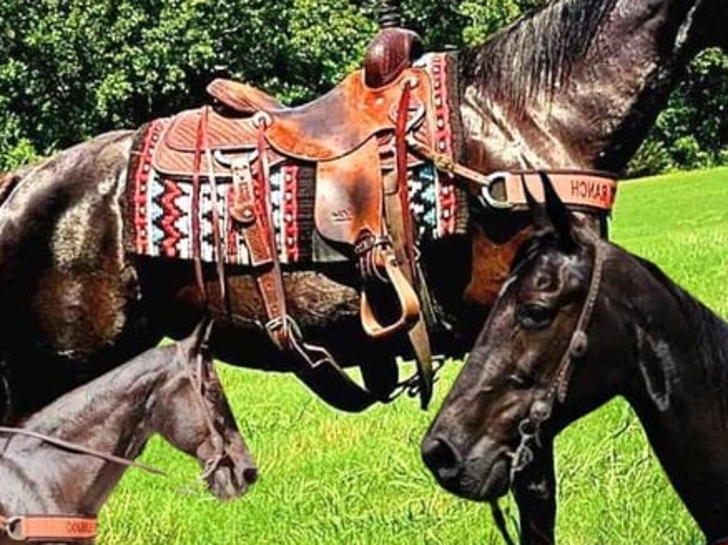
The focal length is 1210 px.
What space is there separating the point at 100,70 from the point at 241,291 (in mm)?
868

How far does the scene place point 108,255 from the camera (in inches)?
158

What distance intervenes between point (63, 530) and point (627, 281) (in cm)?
174

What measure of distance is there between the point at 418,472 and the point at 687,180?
1.56 metres

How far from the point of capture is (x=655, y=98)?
11.9 ft

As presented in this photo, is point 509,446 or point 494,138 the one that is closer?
point 509,446

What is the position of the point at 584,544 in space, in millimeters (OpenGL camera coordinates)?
(781, -964, -4266)

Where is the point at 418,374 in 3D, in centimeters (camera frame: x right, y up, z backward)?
(17, -32, -374)

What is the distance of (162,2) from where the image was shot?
3683mm

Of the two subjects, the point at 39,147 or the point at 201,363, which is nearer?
the point at 201,363

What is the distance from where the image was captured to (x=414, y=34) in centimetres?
377

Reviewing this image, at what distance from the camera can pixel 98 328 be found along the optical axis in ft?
13.1

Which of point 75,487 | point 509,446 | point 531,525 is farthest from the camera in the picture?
point 531,525

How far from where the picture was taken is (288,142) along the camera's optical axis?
3.81m

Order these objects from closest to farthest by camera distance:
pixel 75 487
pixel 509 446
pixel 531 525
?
pixel 509 446, pixel 75 487, pixel 531 525

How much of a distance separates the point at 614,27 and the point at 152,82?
1.56m

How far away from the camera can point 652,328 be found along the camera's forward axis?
2432 mm

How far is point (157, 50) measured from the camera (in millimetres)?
3863

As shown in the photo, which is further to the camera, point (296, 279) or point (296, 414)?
point (296, 414)

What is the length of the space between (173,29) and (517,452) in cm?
195

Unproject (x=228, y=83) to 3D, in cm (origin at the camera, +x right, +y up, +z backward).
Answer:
(-44, 61, -395)

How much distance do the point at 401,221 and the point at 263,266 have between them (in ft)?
1.54

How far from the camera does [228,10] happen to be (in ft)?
12.3
